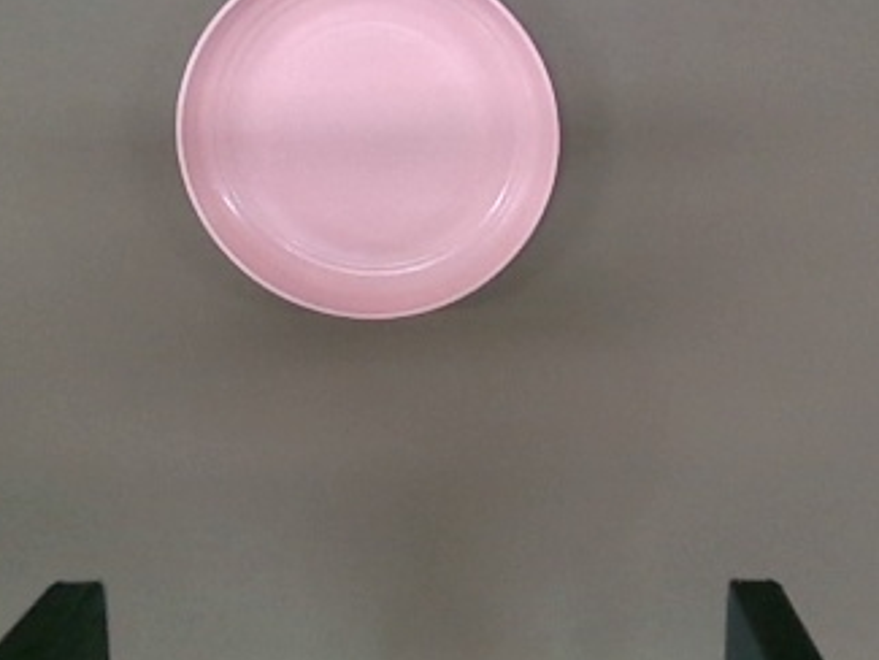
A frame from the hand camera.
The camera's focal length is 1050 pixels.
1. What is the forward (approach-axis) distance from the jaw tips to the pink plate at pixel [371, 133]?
About 16 inches
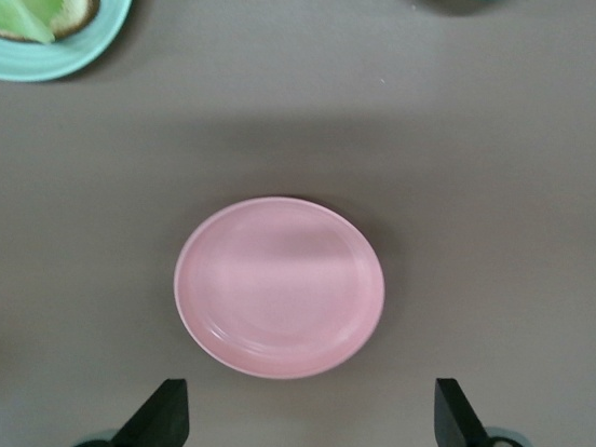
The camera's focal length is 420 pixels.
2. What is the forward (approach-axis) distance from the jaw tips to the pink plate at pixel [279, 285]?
About 10 inches
